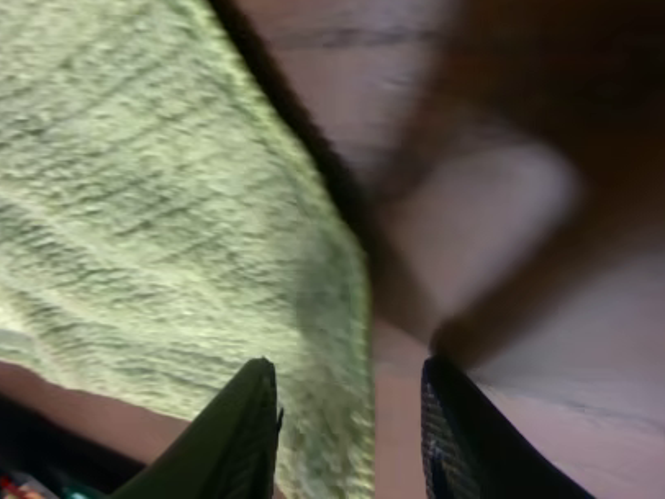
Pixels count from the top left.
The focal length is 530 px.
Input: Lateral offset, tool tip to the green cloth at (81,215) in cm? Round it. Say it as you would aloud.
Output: five centimetres to the left
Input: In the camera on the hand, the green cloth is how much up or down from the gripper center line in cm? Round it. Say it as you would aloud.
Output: two centimetres up
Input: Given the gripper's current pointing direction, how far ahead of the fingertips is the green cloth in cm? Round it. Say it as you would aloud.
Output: three centimetres
